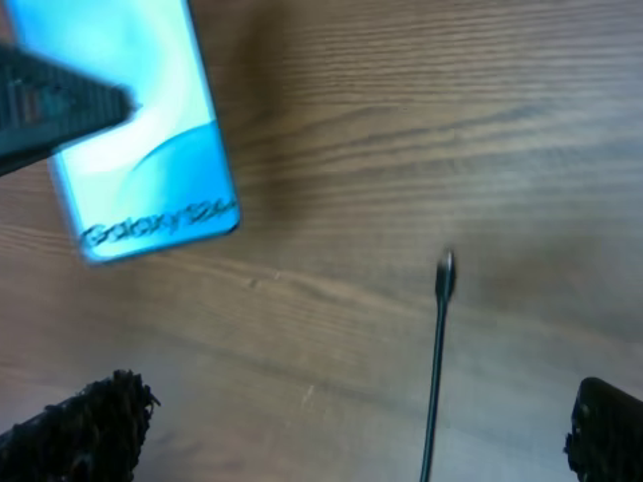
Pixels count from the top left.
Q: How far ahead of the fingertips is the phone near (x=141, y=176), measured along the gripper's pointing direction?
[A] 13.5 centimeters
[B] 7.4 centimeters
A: A
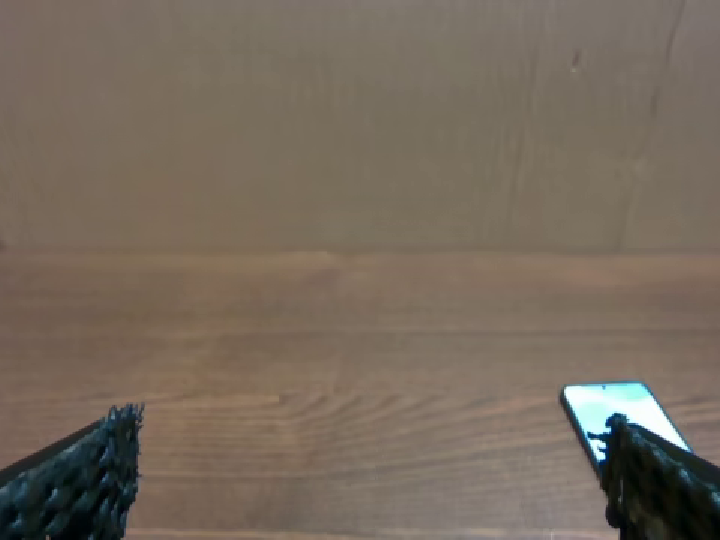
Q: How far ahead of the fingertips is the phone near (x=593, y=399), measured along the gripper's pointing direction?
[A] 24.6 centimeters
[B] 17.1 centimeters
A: A
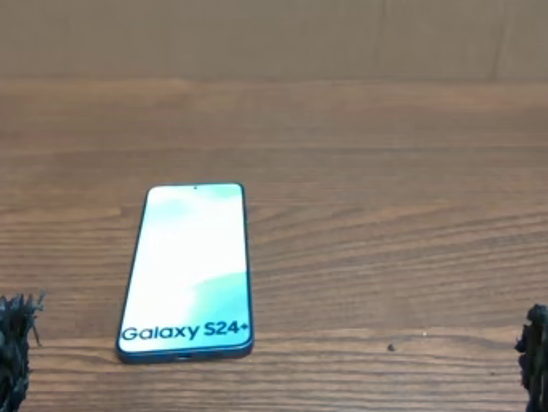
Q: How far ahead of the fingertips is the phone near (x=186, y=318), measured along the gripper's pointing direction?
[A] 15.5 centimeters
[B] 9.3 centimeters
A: A
